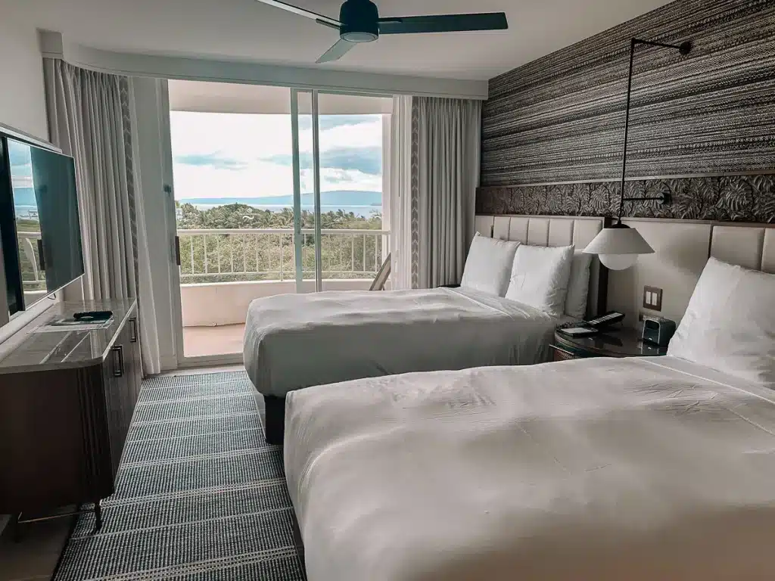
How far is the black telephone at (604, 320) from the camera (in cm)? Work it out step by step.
Opposite edges: (587, 327), (623, 313)
Real size across the view ≈ 22.5 cm
Size in the image = √((623 − 587)² + (327 − 313)²) = 39 px
Focal length ≈ 530 px
Depth = focal length × real size / size in the image = 530 × 22.5 / 39 = 305.8 cm
